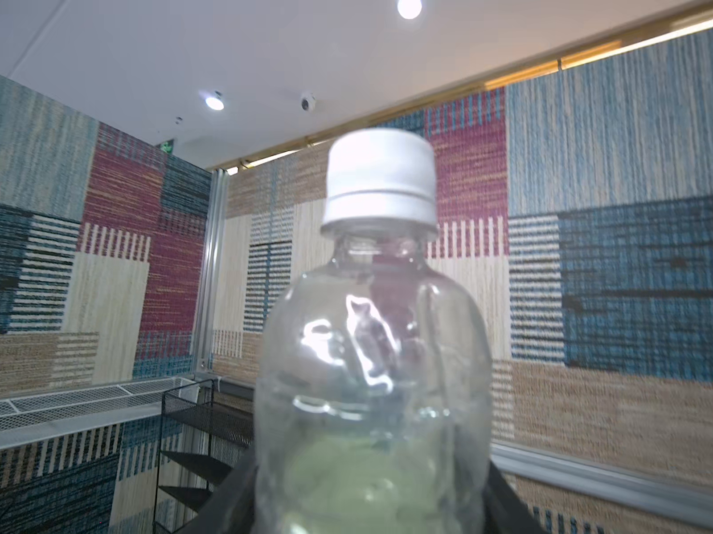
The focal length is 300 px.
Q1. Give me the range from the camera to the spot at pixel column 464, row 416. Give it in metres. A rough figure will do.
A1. It's roughly 0.07 metres from the lens.

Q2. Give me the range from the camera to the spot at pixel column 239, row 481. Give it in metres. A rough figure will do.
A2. It's roughly 0.07 metres from the lens.

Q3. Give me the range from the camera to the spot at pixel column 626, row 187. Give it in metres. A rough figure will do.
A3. It's roughly 0.41 metres from the lens.

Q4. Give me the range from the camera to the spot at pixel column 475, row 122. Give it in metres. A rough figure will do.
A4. It's roughly 0.52 metres from the lens.

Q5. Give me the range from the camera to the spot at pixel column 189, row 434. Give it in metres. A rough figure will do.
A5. It's roughly 0.81 metres from the lens.

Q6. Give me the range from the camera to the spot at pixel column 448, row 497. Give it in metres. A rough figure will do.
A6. It's roughly 0.06 metres from the lens.

